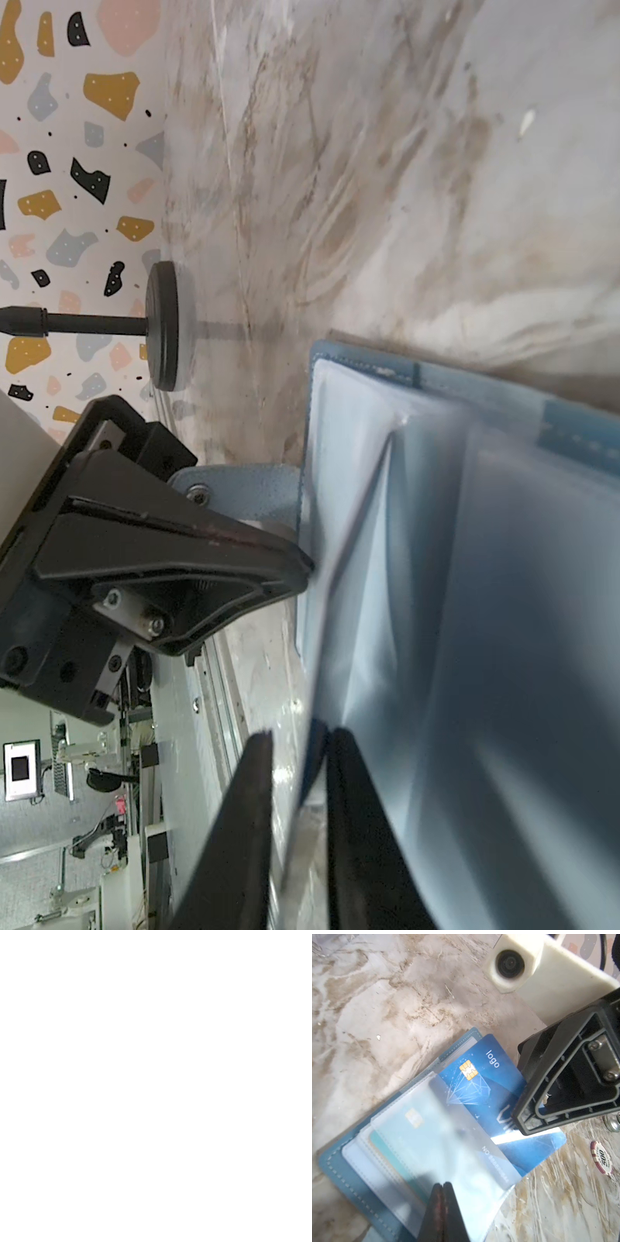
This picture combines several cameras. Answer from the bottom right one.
end effector lateral offset to the teal card at (390, 1147):
3cm to the left
gripper move to the dark blue credit card at (478, 1083) (L/R, U/D, F/B):
3cm to the right, 4cm up, 5cm forward
depth at the teal card at (390, 1147):
10cm
